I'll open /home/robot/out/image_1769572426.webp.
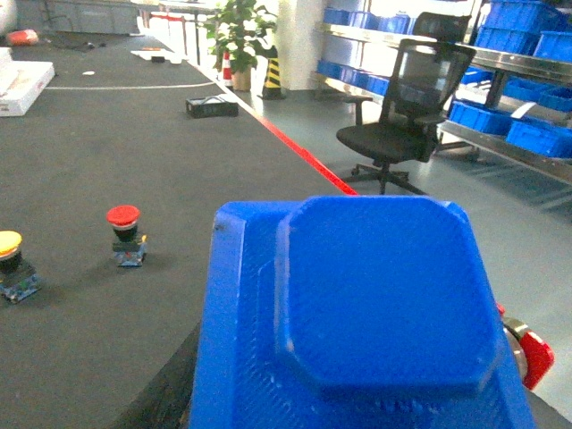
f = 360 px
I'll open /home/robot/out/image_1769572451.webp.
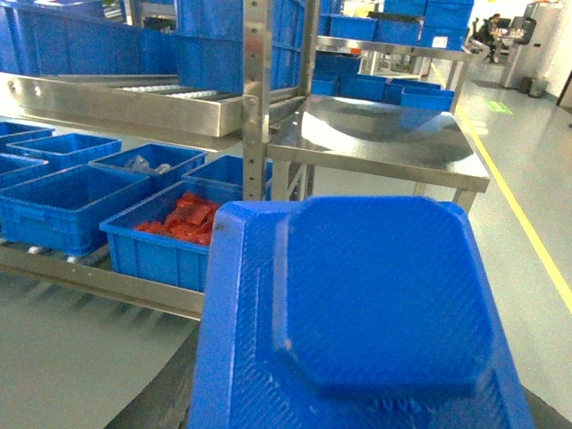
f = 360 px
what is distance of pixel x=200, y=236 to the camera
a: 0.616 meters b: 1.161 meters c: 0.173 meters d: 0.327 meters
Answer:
b: 1.161 meters
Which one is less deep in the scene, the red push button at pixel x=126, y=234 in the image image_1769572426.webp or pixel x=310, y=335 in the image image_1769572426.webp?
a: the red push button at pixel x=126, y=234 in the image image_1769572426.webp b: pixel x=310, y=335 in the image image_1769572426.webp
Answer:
b: pixel x=310, y=335 in the image image_1769572426.webp
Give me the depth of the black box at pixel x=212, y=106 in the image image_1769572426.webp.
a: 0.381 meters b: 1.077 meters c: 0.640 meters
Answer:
b: 1.077 meters
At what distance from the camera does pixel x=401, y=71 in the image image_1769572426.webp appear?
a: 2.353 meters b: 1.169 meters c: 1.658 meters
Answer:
a: 2.353 meters
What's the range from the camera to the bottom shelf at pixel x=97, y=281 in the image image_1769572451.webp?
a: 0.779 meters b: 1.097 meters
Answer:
b: 1.097 meters
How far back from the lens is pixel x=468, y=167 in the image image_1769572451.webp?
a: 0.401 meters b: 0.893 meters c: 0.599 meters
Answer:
b: 0.893 meters
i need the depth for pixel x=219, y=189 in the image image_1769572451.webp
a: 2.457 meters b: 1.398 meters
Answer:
b: 1.398 meters
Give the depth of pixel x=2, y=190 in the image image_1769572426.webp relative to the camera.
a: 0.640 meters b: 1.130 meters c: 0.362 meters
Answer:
a: 0.640 meters
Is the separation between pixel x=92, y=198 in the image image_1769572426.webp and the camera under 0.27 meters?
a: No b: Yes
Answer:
a: No
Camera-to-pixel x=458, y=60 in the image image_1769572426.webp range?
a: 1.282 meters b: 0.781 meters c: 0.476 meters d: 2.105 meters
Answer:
d: 2.105 meters
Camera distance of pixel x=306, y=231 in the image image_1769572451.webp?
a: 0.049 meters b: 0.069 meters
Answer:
b: 0.069 meters
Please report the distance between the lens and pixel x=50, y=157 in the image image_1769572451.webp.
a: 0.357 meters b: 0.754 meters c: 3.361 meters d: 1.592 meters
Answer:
d: 1.592 meters
